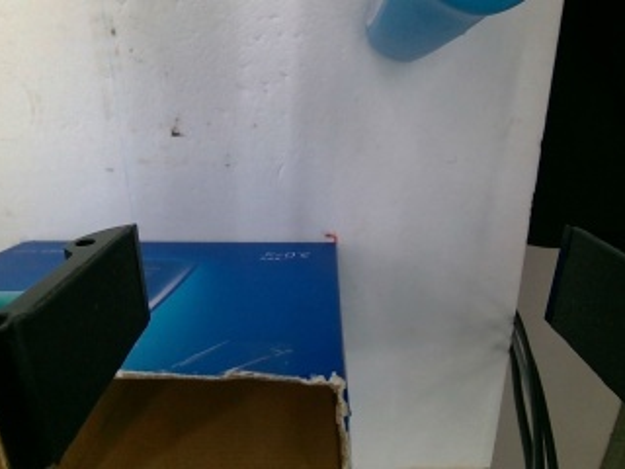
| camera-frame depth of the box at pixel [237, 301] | 227 mm. |
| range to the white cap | Not in frame. |
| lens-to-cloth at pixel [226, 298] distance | Not in the image. |
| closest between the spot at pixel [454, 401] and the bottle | The bottle. |
